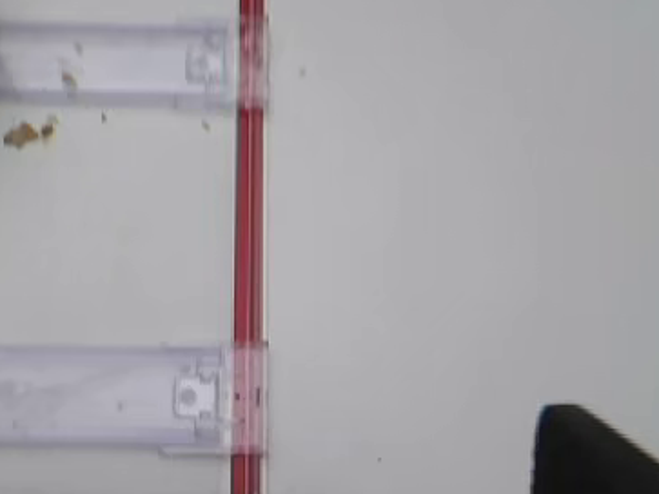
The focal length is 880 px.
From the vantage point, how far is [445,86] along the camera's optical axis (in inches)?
13.93

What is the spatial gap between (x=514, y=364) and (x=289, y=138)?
0.116 meters

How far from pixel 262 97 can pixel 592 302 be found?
0.144m

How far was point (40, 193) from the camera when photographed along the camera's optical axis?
320mm

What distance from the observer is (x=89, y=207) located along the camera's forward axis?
0.320 meters

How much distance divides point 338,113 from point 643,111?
119 millimetres

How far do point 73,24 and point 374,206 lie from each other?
140 millimetres

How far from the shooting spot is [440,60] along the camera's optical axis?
0.358m

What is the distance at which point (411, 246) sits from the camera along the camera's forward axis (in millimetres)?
330

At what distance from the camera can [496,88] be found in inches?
14.01

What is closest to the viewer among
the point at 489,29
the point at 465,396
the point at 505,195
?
the point at 465,396

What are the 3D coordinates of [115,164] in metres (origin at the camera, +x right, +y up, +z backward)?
(-0.081, 0.031, -0.327)

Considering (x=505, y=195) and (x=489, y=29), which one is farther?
(x=489, y=29)

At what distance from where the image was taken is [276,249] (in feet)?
1.062

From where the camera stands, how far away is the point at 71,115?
1.088 ft

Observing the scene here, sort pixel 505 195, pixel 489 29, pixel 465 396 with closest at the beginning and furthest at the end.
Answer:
pixel 465 396, pixel 505 195, pixel 489 29

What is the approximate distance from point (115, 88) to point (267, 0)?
0.238 ft

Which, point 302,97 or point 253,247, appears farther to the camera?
point 302,97

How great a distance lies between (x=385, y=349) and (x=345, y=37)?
0.419 feet

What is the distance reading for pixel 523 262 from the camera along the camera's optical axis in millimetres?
333

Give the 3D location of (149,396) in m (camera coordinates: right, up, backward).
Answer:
(-0.062, -0.051, -0.301)

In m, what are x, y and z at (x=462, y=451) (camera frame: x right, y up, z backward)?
(0.045, -0.069, -0.309)
